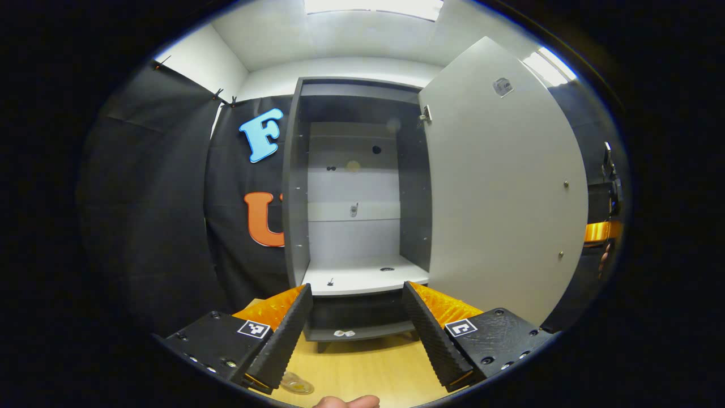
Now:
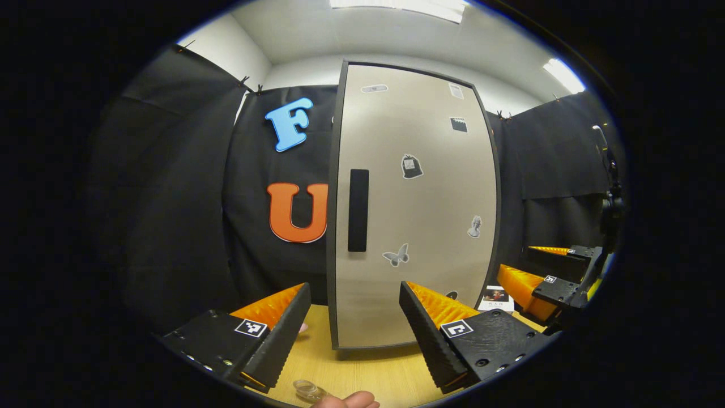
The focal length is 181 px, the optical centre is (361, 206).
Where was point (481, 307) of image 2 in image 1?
hidden
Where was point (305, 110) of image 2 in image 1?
[275, 120]
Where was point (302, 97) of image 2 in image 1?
[273, 108]
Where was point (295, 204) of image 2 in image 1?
[270, 212]
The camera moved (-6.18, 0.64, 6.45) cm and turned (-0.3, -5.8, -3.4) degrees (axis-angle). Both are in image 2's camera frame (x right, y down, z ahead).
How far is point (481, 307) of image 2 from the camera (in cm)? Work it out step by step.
Same point in image 1: hidden, so can't triangulate
Depth by eye: about 45.1 cm
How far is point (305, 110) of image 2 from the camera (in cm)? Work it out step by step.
Same point in image 1: (275, 120)
Lens distortion: too large to triangulate
Depth by eye: about 76.7 cm
